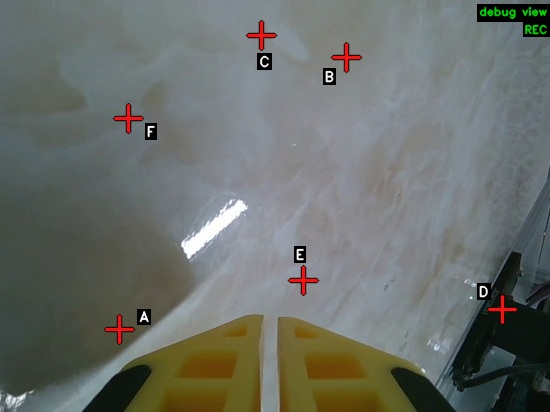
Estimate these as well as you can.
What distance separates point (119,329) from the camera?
8.8cm

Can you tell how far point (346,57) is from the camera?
12.3cm

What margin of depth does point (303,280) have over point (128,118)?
6.3cm

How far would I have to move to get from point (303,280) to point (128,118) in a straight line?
9.3cm

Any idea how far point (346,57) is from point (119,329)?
11.6cm

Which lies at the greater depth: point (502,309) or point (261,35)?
Point (502,309)

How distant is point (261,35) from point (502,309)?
46.0cm

